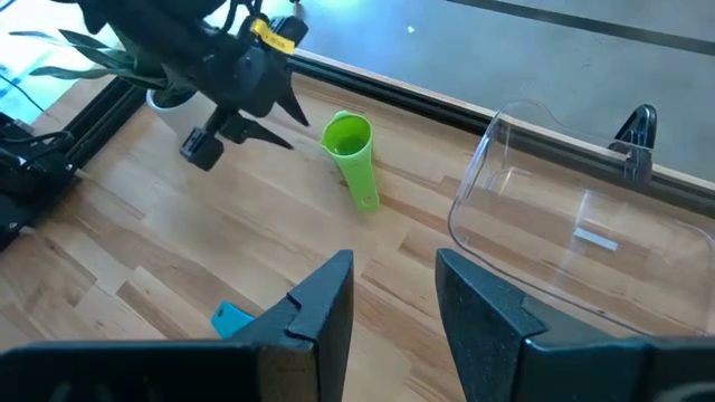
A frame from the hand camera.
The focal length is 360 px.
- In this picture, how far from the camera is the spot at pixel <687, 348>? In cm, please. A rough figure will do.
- 3 centimetres
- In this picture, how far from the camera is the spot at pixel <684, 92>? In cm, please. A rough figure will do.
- 137 centimetres
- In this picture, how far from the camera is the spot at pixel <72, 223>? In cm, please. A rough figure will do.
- 53 centimetres
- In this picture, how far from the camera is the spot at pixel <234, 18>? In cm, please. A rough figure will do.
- 32 centimetres
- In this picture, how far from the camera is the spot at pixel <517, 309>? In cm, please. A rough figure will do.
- 7 centimetres
